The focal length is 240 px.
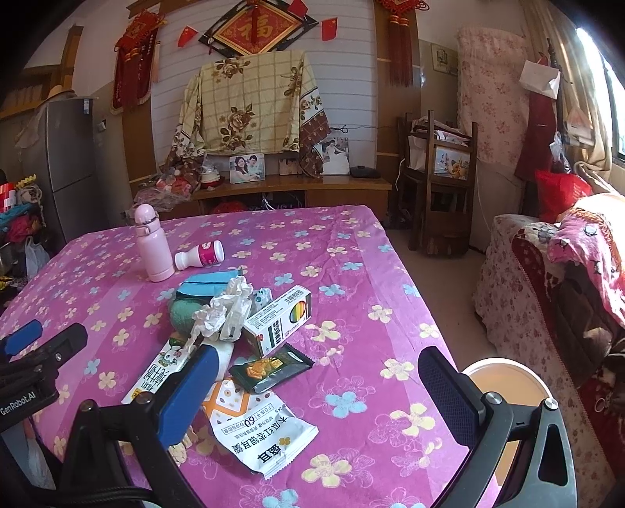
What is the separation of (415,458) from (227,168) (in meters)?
1.792

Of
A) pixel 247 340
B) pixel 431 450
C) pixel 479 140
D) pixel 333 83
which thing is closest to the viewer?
pixel 431 450

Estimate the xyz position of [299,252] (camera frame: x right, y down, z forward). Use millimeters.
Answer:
(-38, -53, 537)

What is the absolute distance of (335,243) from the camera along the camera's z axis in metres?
0.569

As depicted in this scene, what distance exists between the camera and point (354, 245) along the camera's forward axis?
1.832ft

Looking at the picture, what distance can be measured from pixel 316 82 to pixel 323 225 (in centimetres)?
133.6

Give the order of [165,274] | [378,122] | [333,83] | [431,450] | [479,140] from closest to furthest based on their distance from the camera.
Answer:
[431,450] < [165,274] < [479,140] < [333,83] < [378,122]

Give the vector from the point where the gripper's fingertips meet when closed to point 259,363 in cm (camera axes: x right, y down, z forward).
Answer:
(-6.3, 5.9, 11.7)

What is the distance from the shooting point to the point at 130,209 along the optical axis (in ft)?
5.375

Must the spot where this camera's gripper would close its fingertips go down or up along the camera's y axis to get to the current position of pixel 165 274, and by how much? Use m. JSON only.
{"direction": "up", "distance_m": 0.040}

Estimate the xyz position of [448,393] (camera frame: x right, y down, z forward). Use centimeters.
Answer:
(5.2, 4.6, 7.5)

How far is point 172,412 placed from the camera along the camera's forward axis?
0.204 feet

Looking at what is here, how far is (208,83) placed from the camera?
1.108 meters

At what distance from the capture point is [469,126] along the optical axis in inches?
44.80

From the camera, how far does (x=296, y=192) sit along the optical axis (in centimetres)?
152.0

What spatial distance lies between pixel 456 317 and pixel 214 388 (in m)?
1.037

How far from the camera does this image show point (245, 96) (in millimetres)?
1209

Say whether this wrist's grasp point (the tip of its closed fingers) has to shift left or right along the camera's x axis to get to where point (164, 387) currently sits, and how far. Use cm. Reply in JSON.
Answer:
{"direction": "left", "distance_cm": 5.8}

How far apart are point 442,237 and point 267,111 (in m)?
1.388

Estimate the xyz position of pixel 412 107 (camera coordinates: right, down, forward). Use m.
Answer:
(0.704, -1.237, 1.344)

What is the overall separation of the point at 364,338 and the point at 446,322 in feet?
2.607

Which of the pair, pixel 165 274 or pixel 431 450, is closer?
pixel 431 450

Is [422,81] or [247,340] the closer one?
[247,340]

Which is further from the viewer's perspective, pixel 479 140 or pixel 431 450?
pixel 479 140

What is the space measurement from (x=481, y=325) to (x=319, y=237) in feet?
2.791

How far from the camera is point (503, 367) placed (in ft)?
1.100

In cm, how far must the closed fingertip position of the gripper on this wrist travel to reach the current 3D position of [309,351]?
18.5
